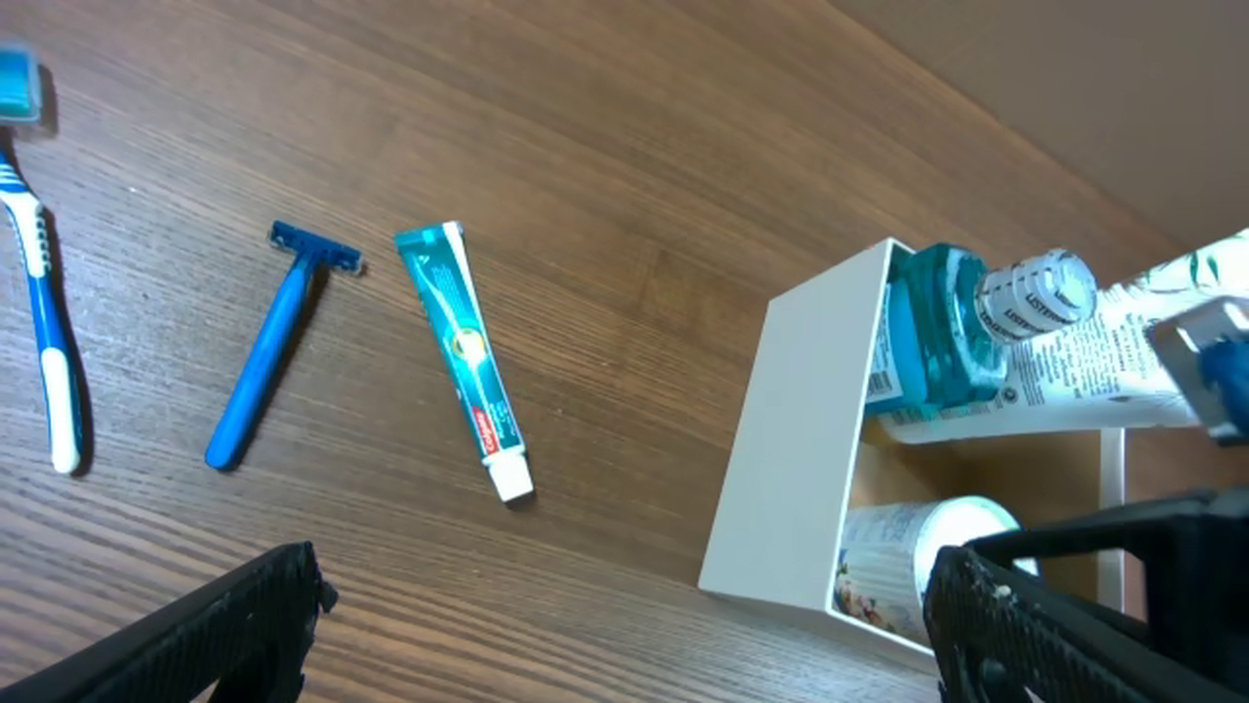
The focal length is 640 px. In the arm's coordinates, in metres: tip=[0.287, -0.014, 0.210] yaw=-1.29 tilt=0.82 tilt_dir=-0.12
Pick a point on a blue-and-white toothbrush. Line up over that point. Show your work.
Blue-and-white toothbrush: at (71, 430)
Spot straight below the gripper: (435, 549)
Offset right in the image ~ -0.144 m
Offset up in the image ~ 0.043 m
Image right, in the arm's axes = (cos(yaw), sin(yaw)) = (cos(-1.29), sin(-1.29)) = (0.277, -0.961)
Image up, in the arm's axes = (-sin(yaw), cos(yaw)) = (0.961, 0.277)
Move = offset right * image right + offset up * image up = -0.144 * (0.277, -0.961) + 0.043 * (0.961, 0.277) = (0.001, 0.150) m
Goal = tip + move = (0.287, -0.014) + (0.001, 0.150) = (0.288, 0.136) m
Distance to move = sqrt(0.001**2 + 0.150**2) = 0.150 m
Already lined up (within 0.02 m)? 0.150 >= 0.02, so no
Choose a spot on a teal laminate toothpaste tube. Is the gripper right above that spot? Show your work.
Teal laminate toothpaste tube: at (432, 247)
Spot straight below the gripper: (435, 549)
Offset right in the image ~ -0.016 m
Offset up in the image ~ 0.145 m
Image right, in the arm's axes = (cos(yaw), sin(yaw)) = (cos(-1.29), sin(-1.29)) = (0.277, -0.961)
Image up, in the arm's axes = (-sin(yaw), cos(yaw)) = (0.961, 0.277)
Move = offset right * image right + offset up * image up = -0.016 * (0.277, -0.961) + 0.145 * (0.961, 0.277) = (0.135, 0.056) m
Goal = tip + move = (0.287, -0.014) + (0.135, 0.056) = (0.422, 0.042) m
Distance to move = sqrt(0.135**2 + 0.056**2) = 0.146 m
Lined up (within 0.02 m)? 0.146 >= 0.02, so no
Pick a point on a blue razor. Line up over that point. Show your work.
Blue razor: at (319, 252)
Spot straight below the gripper: (435, 549)
Offset right in the image ~ -0.067 m
Offset up in the image ~ 0.132 m
Image right, in the arm's axes = (cos(yaw), sin(yaw)) = (cos(-1.29), sin(-1.29)) = (0.277, -0.961)
Image up, in the arm's axes = (-sin(yaw), cos(yaw)) = (0.961, 0.277)
Move = offset right * image right + offset up * image up = -0.067 * (0.277, -0.961) + 0.132 * (0.961, 0.277) = (0.108, 0.101) m
Goal = tip + move = (0.287, -0.014) + (0.108, 0.101) = (0.395, 0.087) m
Distance to move = sqrt(0.108**2 + 0.101**2) = 0.148 m
Already lined up (within 0.02 m)? 0.148 >= 0.02, so no
